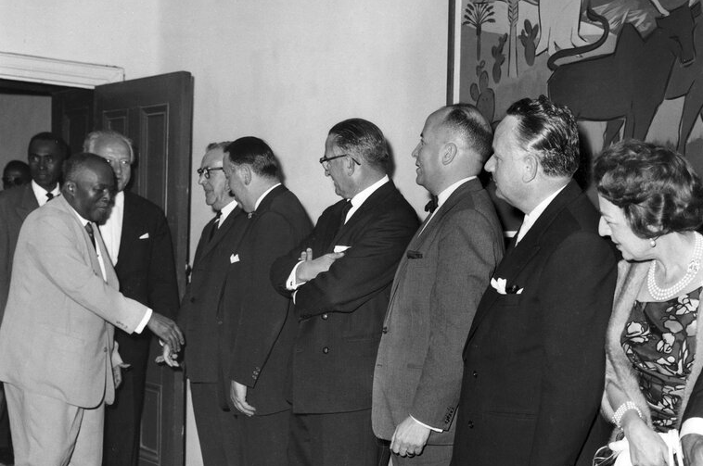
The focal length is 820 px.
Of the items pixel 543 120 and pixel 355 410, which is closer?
pixel 543 120

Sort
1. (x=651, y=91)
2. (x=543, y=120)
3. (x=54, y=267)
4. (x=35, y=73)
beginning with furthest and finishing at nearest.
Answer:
(x=35, y=73) > (x=54, y=267) > (x=651, y=91) > (x=543, y=120)

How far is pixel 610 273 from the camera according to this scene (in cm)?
203

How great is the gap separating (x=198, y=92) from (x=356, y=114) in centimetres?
156

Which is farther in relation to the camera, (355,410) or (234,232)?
(234,232)

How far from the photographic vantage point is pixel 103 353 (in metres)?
3.64

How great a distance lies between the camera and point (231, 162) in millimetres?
3664

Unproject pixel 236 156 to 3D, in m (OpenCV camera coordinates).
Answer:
(-0.51, -0.34, 3.65)

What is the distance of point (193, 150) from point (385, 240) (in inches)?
103

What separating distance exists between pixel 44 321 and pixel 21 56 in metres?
2.22

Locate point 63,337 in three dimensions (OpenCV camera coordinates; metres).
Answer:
(-1.22, 0.45, 3.50)

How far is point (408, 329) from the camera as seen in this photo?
8.41 feet

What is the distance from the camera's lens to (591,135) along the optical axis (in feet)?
9.17

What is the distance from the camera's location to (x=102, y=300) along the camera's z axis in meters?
3.54

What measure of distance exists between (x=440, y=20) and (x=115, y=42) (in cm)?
270

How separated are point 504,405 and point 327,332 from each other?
3.13 feet

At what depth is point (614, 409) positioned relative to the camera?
202 centimetres

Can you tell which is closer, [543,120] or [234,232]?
[543,120]

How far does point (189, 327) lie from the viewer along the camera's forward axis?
12.5 feet

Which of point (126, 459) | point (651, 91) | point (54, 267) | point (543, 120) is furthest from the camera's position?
point (126, 459)

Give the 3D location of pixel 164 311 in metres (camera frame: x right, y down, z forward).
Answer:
(-0.99, 0.42, 4.36)

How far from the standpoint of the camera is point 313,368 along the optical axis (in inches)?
116

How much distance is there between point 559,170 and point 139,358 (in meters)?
2.84
